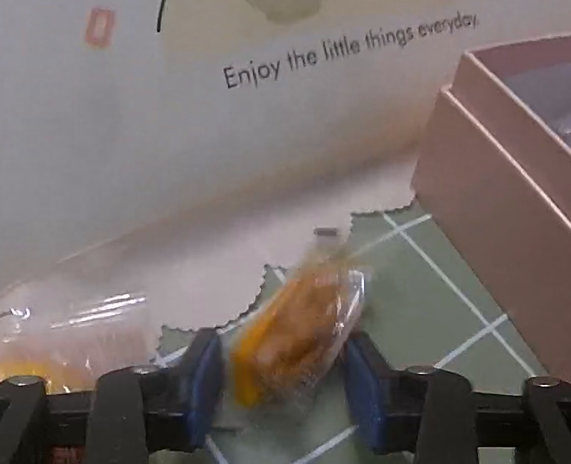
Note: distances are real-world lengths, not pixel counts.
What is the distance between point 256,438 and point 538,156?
0.378 ft

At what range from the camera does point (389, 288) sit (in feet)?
0.61

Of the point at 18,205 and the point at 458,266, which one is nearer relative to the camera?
the point at 18,205

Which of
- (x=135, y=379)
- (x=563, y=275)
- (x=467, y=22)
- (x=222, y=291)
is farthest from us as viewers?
(x=467, y=22)

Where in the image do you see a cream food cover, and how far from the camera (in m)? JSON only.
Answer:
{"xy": [203, 17], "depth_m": 0.165}

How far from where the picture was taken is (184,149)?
174 millimetres

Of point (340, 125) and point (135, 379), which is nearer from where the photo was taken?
point (135, 379)

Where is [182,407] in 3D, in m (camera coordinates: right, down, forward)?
(-0.018, 0.031, 0.093)

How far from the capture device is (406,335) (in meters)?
0.17

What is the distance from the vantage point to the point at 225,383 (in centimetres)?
16.0

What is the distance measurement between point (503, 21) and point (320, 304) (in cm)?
15.5

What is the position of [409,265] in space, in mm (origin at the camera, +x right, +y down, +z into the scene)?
(43, 12, 192)

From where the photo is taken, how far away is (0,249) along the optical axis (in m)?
0.15

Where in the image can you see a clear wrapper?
(291, 337)

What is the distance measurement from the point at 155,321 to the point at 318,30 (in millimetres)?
111

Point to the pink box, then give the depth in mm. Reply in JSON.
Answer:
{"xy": [499, 195], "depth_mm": 169}

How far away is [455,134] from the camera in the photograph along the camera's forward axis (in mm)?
180

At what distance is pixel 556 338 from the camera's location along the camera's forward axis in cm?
16.1

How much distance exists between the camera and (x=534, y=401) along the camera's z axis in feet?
0.28

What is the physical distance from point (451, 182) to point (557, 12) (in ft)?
0.41
